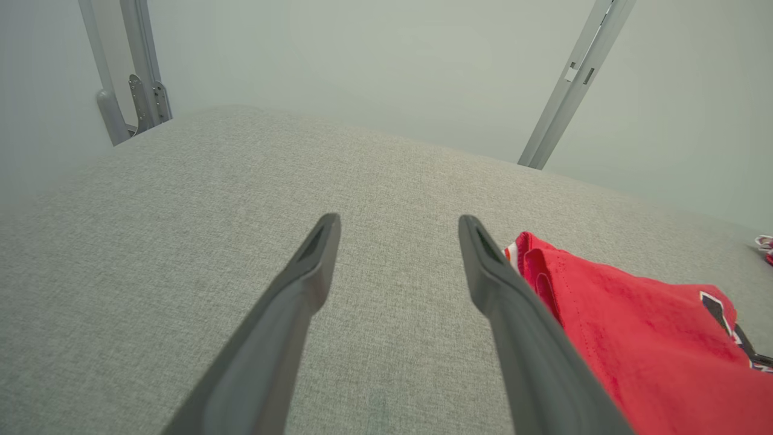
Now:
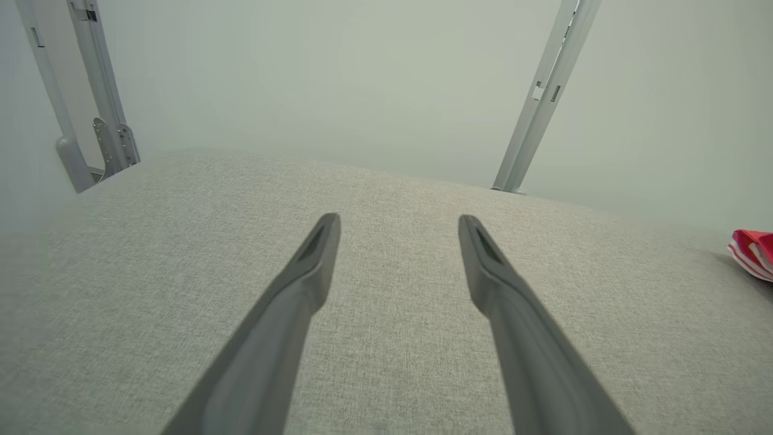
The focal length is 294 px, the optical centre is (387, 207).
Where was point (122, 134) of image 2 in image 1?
[156, 92]
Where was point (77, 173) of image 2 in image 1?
[115, 126]
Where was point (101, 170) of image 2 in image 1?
[135, 127]
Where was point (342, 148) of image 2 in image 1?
[370, 119]
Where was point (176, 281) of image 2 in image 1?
[236, 213]
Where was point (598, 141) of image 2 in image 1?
[627, 128]
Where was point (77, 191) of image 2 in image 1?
[113, 144]
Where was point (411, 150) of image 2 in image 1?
[438, 125]
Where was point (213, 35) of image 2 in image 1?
out of view
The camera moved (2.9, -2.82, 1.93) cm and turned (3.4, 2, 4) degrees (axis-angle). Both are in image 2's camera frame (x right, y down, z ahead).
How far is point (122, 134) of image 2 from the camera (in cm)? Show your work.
Match in image 1: (156, 92)
Lens distortion: too large to triangulate
Depth ≈ 74.4 cm
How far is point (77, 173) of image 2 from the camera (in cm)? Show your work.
Match in image 1: (115, 126)
Lens distortion: too large to triangulate
Depth ≈ 63.4 cm
